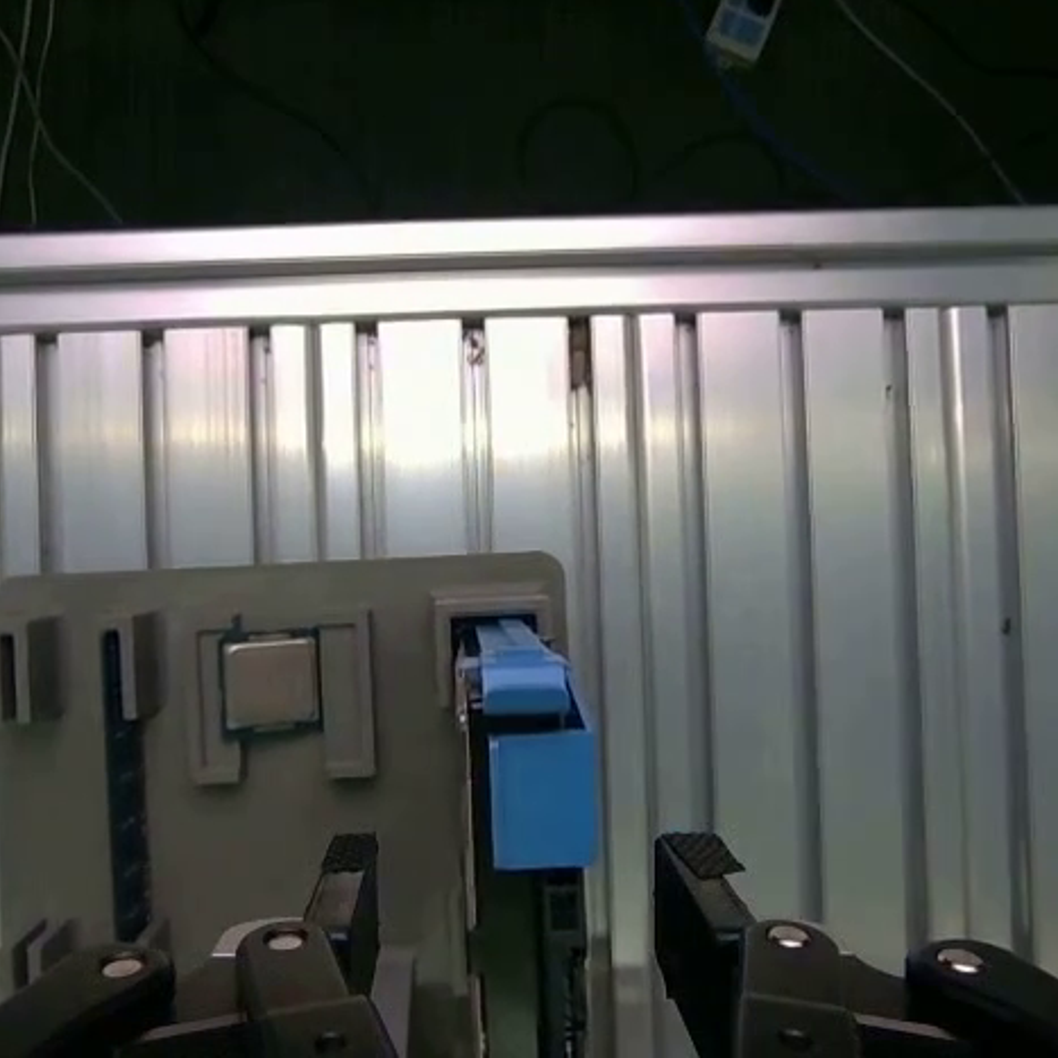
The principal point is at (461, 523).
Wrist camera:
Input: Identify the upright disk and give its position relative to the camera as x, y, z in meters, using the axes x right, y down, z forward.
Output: (0.015, 0.052, 0.175)
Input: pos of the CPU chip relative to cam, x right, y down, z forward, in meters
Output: (-0.067, 0.056, 0.315)
